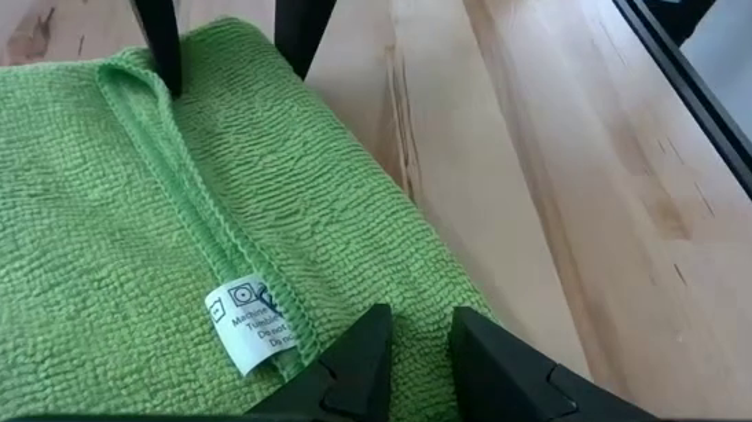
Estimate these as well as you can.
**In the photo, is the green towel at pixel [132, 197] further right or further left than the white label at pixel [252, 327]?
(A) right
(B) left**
(B) left

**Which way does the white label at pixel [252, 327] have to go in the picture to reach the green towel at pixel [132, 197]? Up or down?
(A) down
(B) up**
(B) up

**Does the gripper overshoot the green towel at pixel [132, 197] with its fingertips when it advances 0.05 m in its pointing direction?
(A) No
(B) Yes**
(B) Yes

